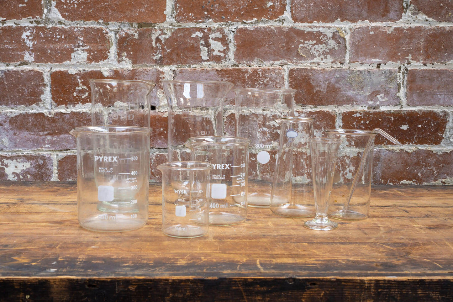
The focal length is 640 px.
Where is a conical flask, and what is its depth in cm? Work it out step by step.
Location: (293, 169)
Endpoints: (292, 216), (295, 116)
Apparent span = √((295 - 292)² + (216 - 116)²) = 100 px
Real span ≈ 14.0 cm
Distance = focal length · real span / apparent span = 640 · 14.0 / 100 = 89.6 cm
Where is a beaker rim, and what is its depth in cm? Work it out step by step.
Location: (110, 129)
Endpoints: (70, 131), (150, 129)
Apparent span = √((150 - 70)² + (131 - 129)²) = 80 px
Real span ≈ 10.6 cm
Distance = focal length · real span / apparent span = 640 · 10.6 / 80 = 84.8 cm
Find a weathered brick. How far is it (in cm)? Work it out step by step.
Location: (81, 85)
Endpoints: (51, 89), (162, 76)
Apparent span = √((162 - 51)² + (89 - 76)²) = 112 px
Real span ≈ 20.0 cm
Distance = focal length · real span / apparent span = 640 · 20.0 / 112 = 114.3 cm
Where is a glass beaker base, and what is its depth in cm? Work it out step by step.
Location: (112, 223)
Endpoints: (79, 224), (146, 223)
Apparent span = √((146 - 79)² + (224 - 223)²) = 67 px
Real span ≈ 8.5 cm
Distance = focal length · real span / apparent span = 640 · 8.5 / 67 = 81.2 cm
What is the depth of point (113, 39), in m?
1.134
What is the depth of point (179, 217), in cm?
81.1
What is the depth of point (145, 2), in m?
1.128
